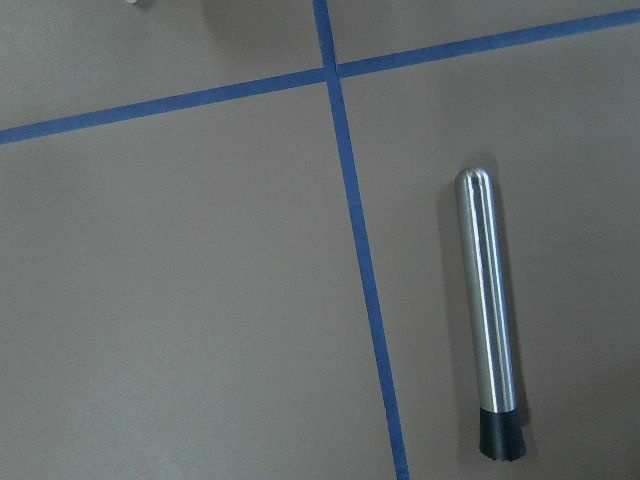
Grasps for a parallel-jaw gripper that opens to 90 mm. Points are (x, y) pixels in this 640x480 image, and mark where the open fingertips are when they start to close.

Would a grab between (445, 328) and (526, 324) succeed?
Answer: Yes

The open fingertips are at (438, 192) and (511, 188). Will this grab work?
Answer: No

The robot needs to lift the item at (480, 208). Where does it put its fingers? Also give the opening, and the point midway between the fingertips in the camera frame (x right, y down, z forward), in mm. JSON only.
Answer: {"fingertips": [[452, 316], [516, 309]], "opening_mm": 47, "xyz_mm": [120, 52, 342]}

